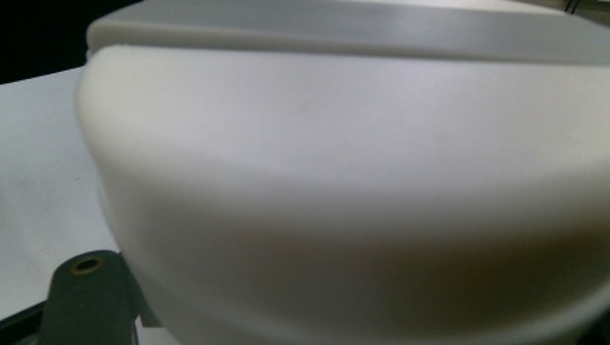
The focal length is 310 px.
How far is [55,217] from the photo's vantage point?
0.18 metres

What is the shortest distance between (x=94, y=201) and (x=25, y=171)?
0.224 ft

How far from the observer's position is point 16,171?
0.21 meters

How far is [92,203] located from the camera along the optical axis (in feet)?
0.61

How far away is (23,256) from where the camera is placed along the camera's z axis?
0.16 m

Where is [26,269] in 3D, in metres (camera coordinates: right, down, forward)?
(-0.135, 0.047, 0.151)

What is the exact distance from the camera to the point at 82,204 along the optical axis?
185mm

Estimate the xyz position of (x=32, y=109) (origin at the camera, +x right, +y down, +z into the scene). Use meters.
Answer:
(-0.245, -0.056, 0.280)

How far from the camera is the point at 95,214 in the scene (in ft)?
0.59

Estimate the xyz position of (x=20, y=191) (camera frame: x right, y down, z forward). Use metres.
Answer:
(-0.177, 0.012, 0.194)

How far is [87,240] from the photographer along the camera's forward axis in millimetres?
165

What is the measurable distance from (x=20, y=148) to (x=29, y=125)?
37mm

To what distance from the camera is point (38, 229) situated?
6.72 inches

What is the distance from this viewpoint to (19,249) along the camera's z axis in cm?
16.0

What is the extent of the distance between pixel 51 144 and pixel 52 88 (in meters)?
0.12
